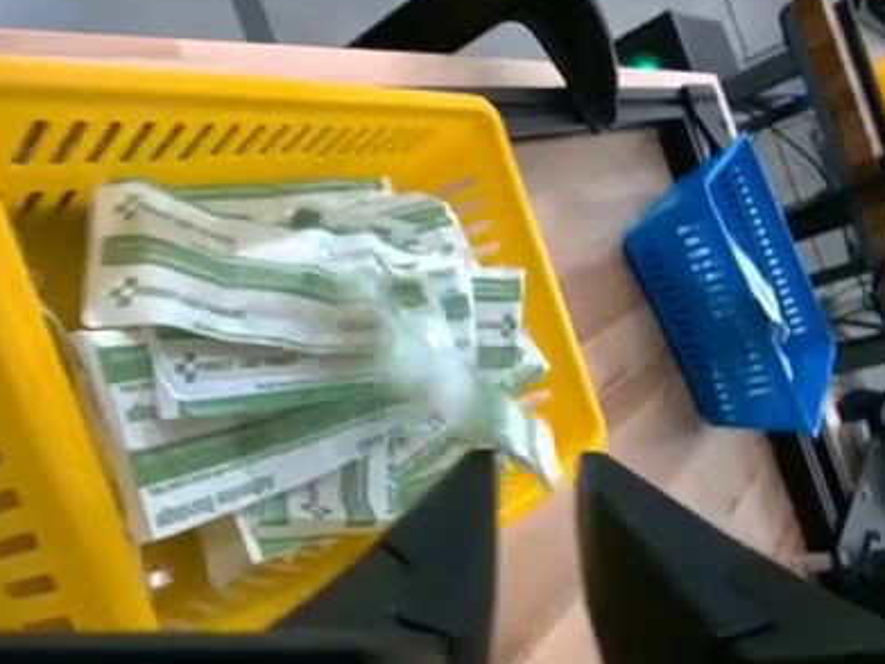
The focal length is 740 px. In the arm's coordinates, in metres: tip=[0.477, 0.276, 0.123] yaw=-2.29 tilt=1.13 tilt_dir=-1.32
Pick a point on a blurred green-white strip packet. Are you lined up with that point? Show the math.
Blurred green-white strip packet: at (417, 356)
Going straight down, the gripper lands at: (236, 566)
Error right in the picture ≈ 0.022 m
Error up in the picture ≈ 0.048 m
Picture right, in the arm's axes = (cos(yaw), sin(yaw)) = (cos(-2.29), sin(-2.29)) = (-0.659, -0.752)
Picture up, in the arm's axes = (-sin(yaw), cos(yaw)) = (0.752, -0.659)
Move = error right × picture right + error up × picture up = 0.022 × (-0.659, -0.752) + 0.048 × (0.752, -0.659) = (0.022, -0.048) m
New position = tip + move = (0.477, 0.276) + (0.022, -0.048) = (0.499, 0.228) m
Distance to move = √(0.022² + (-0.048)²) = 0.053 m
Lined up (within 0.02 m)? 0.053 ≥ 0.02, so no
